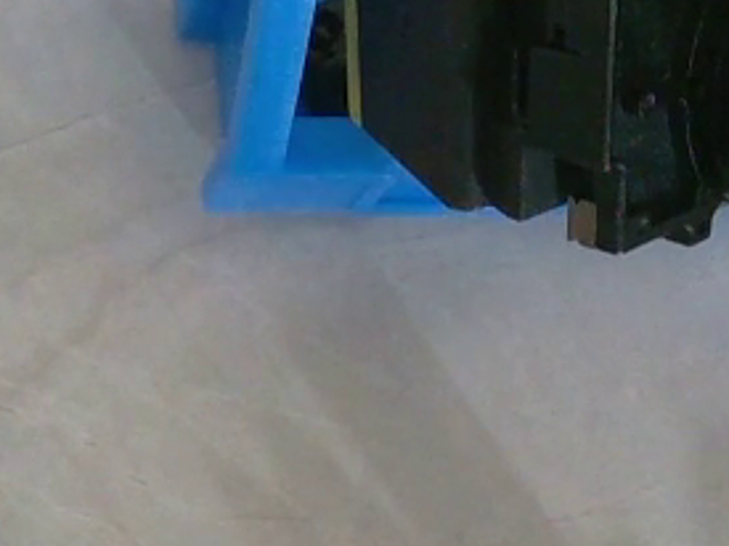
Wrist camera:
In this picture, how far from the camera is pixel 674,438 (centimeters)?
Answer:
32.5
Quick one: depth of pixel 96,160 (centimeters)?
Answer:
28.3
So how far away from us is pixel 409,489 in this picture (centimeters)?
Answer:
29.2
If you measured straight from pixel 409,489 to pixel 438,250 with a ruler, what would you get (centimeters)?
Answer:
7.0
